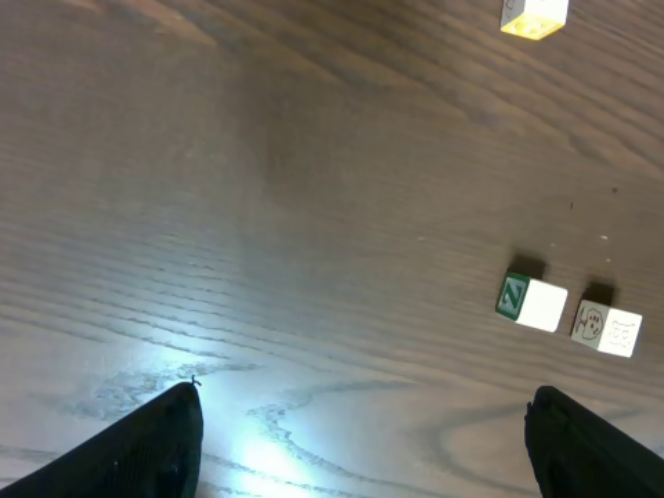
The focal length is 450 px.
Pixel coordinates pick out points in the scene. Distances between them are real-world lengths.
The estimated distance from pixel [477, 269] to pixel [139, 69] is 0.241m.
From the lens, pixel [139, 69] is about 0.258m away.
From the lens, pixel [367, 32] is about 0.275m away.
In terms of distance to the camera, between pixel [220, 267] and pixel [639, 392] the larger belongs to pixel [639, 392].
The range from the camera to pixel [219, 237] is 0.274m.
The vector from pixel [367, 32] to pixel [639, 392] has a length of 0.340m.
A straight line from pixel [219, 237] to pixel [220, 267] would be 0.018m long.
